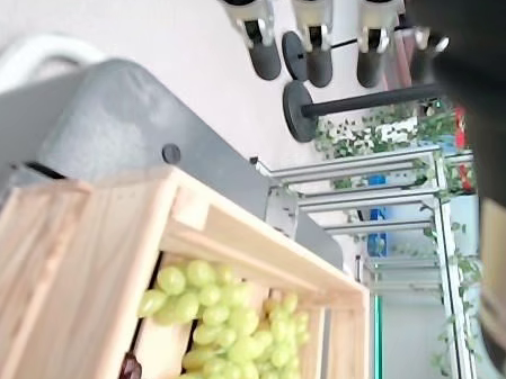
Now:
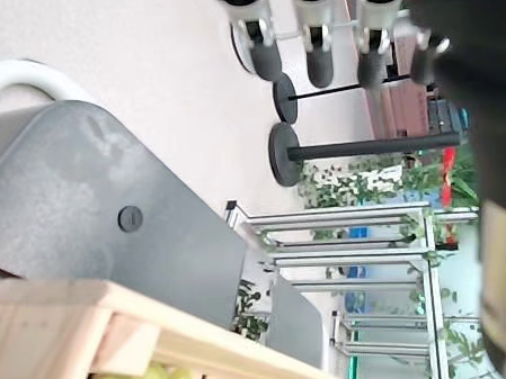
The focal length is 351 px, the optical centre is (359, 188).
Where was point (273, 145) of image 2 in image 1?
[287, 104]
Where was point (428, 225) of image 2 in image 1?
[439, 167]
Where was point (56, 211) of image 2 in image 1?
[116, 146]
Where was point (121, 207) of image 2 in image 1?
[163, 144]
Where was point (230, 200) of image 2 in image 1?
[252, 157]
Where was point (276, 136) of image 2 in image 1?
[289, 95]
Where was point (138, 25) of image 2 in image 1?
out of view
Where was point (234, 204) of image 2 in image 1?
[256, 159]
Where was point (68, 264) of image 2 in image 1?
hidden
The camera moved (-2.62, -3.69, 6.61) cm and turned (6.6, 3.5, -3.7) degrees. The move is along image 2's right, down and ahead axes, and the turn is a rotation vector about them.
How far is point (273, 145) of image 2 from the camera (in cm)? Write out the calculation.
Same point in image 1: (287, 104)
Lens distortion: small
Without the rotation = (287, 104) rotated by (-6.6, -3.5, 3.7) degrees = (270, 140)
Parallax in y = 140 - 145 = -5 px, too small to triangulate
Estimated depth ≈ 159.2 cm
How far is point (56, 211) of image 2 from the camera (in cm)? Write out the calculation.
Same point in image 1: (116, 146)
Lens distortion: small
Without the rotation = (116, 146) rotated by (-6.6, -3.5, 3.7) degrees = (88, 169)
Parallax in y = 169 - 211 = -42 px
Pixels from centre = 169 - 188 = -19 px
Depth = (focal length · move down - pixels from centre · move ahead) / parallax = (351 · (-3.69) - (-19) · 6.61) / (-42) = (-1295.19 - (-125.59)) / (-42) = -1169.6 / (-42) = 27.8 cm
